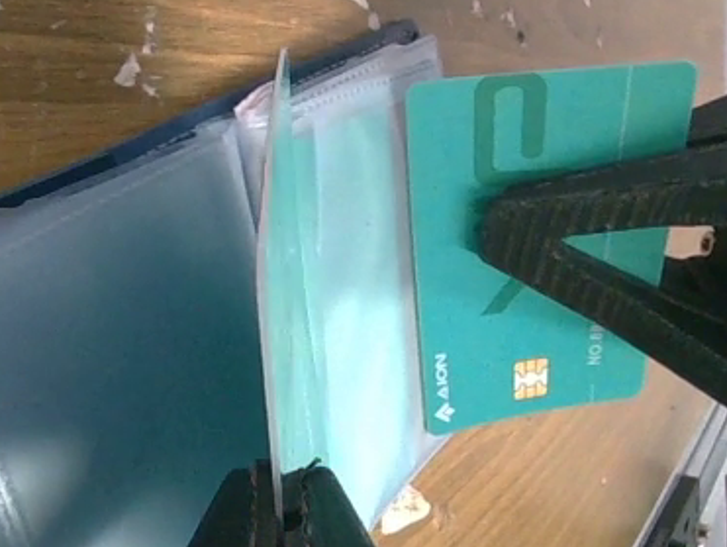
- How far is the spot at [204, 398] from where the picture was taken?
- 12.1 centimeters
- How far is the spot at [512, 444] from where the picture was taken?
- 26.2 centimeters
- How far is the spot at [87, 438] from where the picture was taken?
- 10.1 centimeters
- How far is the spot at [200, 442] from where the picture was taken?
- 12.1 centimeters
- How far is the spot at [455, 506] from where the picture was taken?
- 22.6 centimeters
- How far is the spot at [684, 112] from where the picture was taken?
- 15.2 centimeters
